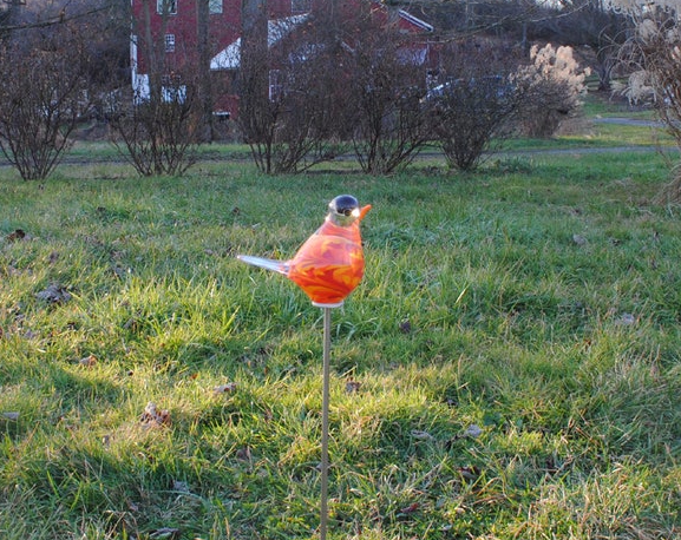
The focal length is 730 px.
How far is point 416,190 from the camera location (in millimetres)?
8284

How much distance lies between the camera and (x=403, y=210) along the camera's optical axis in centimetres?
686

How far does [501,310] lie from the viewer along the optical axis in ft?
13.8

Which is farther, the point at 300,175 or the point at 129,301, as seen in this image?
the point at 300,175

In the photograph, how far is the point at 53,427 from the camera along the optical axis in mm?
2830

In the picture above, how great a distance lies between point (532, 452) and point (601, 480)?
277 mm

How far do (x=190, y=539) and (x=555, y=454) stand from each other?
1377mm

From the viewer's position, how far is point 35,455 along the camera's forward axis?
2.58 metres

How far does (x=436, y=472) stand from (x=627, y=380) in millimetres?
1068

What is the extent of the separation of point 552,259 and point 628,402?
2.10 meters

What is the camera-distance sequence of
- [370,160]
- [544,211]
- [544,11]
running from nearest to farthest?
[544,211] < [370,160] < [544,11]

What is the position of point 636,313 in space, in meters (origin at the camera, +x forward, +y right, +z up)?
(4.16, 1.67, -0.24)

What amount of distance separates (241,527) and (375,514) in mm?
448

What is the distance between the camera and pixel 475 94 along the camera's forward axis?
33.2 ft

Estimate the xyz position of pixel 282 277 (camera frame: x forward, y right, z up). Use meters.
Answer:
(4.33, -0.34, -0.05)

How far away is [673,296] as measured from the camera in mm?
4395

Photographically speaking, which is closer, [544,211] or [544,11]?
[544,211]

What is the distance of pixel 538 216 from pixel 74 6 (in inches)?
894

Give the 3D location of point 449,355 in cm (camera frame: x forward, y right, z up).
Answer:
(360, 53, -42)

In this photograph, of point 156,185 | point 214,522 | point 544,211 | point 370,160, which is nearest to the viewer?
point 214,522

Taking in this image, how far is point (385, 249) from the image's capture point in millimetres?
5143

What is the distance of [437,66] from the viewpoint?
10339 millimetres

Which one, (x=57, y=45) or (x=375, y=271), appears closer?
(x=375, y=271)
